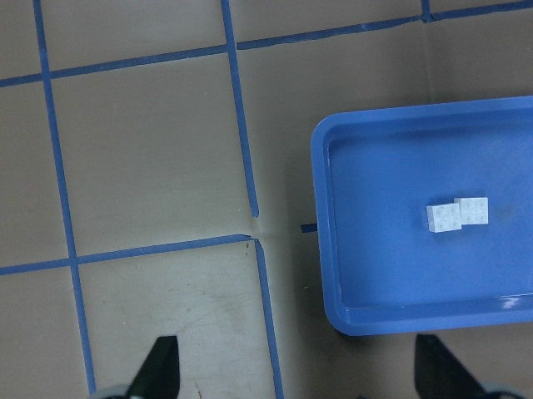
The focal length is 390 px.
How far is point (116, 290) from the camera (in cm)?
49.9
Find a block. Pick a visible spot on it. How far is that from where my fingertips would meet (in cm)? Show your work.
Where the fingertips would meet: at (298, 339), depth: about 16.0 cm
Block: at (443, 216), depth: about 46.4 cm
Ahead = object depth - fingertip depth = 46.4 - 16.0 = 30.4 cm
Right of the fingertips: about 19.8 cm
Down from the fingertips: about -3.9 cm
Distance = sqrt(ahead^2 + right^2 + down^2) = sqrt(30.4^2 + 19.8^2 + (-3.9)^2) = 36.5 cm
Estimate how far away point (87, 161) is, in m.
0.496
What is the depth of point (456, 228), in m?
0.464
